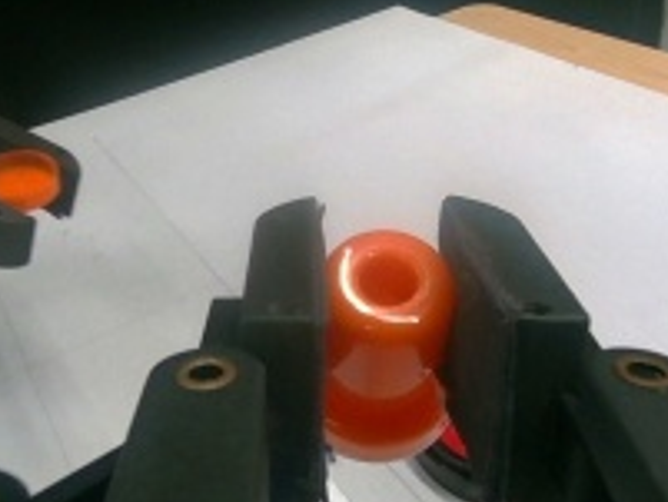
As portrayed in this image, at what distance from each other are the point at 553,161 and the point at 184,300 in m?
0.212

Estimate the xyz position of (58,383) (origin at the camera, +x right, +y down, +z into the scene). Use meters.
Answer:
(-0.114, 0.055, 0.299)

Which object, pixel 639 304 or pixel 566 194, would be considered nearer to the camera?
pixel 639 304

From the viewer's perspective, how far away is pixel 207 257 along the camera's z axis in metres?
0.359

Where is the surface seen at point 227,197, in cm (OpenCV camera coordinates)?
(-6.0, -3.0, 40.3)

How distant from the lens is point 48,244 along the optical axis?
383 millimetres

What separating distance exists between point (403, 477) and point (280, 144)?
25.3cm

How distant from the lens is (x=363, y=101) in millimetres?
483

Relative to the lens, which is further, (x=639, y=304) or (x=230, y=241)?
(x=230, y=241)

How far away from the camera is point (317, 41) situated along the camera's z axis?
1.895 feet

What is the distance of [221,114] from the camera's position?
0.488 metres

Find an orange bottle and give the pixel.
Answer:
[387, 340]

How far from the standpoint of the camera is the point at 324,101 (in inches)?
19.29

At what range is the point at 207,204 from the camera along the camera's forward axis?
1.309ft

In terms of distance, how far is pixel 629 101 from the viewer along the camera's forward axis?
445 mm

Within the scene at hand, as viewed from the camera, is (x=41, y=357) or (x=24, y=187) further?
(x=41, y=357)

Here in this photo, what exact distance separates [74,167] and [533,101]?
0.308m

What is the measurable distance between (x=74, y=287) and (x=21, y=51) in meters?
0.431
